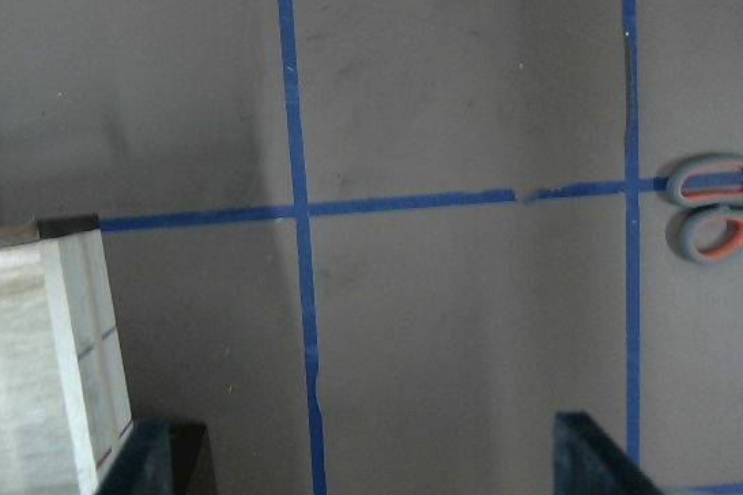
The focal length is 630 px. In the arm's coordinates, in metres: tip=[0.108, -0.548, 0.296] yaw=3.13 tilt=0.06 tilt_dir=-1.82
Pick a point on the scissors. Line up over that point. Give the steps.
Scissors: pixel (698, 184)
Where the gripper would land: (325, 260)
Offset right in the image: about 0.270 m
Offset up in the image: about 0.049 m
Image right, in the arm's axes = (cos(yaw), sin(yaw)) = (cos(3.13), sin(3.13)) = (-1.000, 0.012)
Image up, in the arm's axes = (-sin(yaw), cos(yaw)) = (-0.012, -1.000)
Move = offset right * image right + offset up * image up = 0.270 * (-1.000, 0.012) + 0.049 * (-0.012, -1.000) = (-0.271, -0.046) m
New position = tip + move = (0.108, -0.548) + (-0.271, -0.046) = (-0.163, -0.594) m
Distance to move = sqrt((-0.271)^2 + (-0.046)^2) = 0.275 m
Lined up before the move (within 0.02 m)? 0.275 >= 0.02, so no
